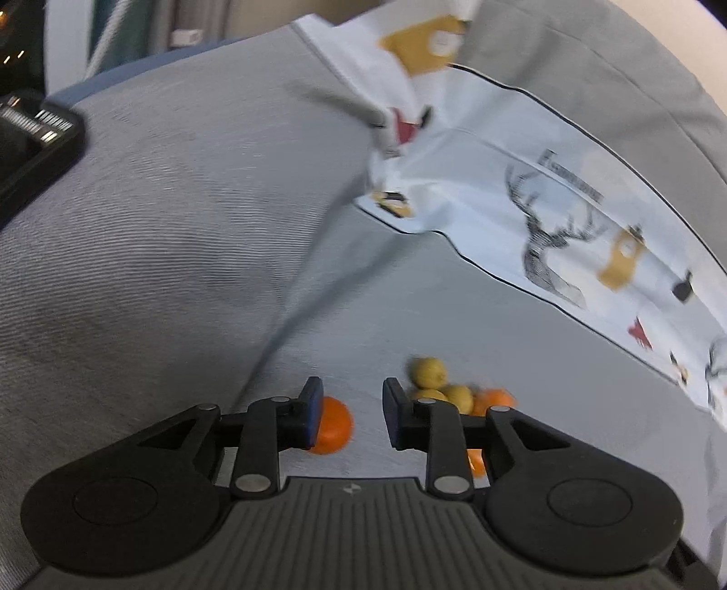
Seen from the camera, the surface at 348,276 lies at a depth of 31.0 centimeters.
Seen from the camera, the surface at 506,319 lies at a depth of 34.5 centimeters.
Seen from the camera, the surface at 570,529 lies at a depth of 4.1 centimeters.
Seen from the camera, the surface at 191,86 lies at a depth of 12.4 centimeters.
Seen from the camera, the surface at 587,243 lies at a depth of 43.5 centimeters.
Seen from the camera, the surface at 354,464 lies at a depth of 21.2 centimeters.
